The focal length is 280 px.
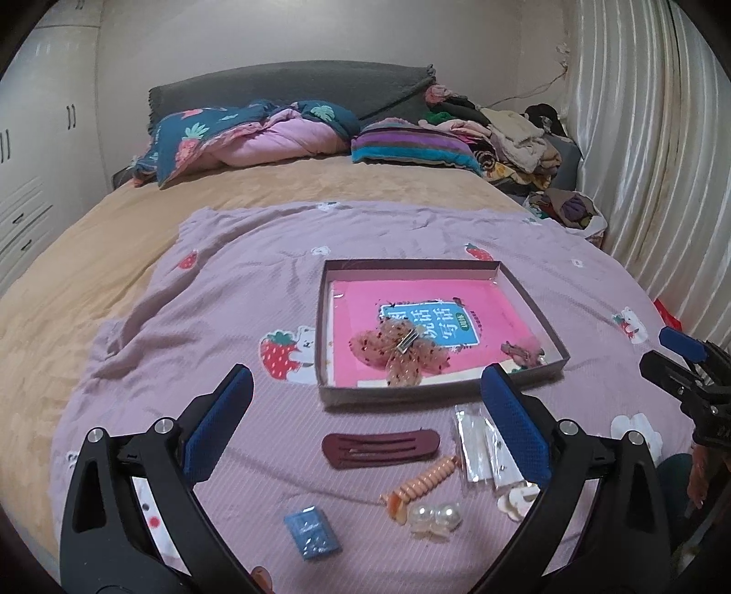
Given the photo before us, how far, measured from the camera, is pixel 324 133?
1.13 metres

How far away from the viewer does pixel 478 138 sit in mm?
1442

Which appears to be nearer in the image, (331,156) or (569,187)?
(331,156)

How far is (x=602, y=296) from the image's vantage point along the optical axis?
42.9cm

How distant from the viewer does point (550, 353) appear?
312 mm

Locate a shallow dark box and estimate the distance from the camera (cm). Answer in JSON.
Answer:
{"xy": [411, 264], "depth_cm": 44.2}

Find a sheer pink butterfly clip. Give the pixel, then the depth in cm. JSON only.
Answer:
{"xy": [397, 352], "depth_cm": 29.6}

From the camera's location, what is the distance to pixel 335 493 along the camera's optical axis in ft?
0.64

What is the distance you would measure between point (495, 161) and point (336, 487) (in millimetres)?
1827

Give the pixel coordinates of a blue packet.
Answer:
(313, 532)

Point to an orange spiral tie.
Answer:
(424, 481)

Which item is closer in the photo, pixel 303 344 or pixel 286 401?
pixel 286 401

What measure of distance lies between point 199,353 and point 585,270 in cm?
76.0

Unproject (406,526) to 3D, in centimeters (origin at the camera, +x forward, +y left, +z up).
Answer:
(17.4, -3.5, -19.8)

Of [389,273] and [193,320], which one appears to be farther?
[389,273]

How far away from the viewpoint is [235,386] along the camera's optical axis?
0.297 feet

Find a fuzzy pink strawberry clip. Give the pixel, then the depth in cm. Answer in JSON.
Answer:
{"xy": [523, 349], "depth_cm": 30.3}

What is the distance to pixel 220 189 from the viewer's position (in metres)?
0.85

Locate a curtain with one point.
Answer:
[653, 160]

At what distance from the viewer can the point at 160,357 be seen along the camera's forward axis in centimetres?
28.7

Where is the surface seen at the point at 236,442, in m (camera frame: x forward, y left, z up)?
(0.222, 0.123, -0.146)

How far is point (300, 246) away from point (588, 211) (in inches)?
66.17

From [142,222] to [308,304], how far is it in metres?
0.71
